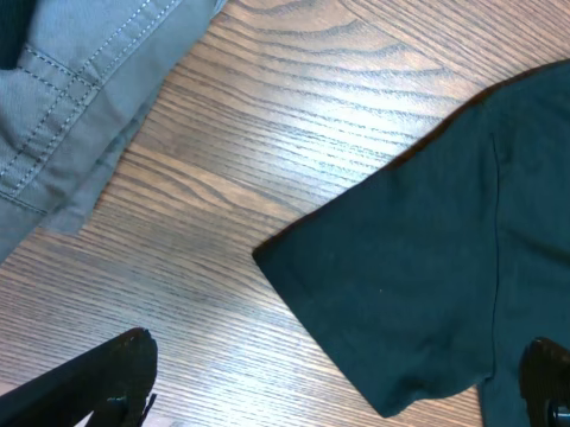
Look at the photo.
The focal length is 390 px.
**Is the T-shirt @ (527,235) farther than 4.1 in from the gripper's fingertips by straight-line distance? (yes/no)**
yes

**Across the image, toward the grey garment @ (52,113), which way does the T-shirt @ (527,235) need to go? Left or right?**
left

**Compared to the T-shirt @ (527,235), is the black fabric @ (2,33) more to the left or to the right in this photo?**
left

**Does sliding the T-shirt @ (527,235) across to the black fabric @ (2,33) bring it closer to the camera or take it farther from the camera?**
closer

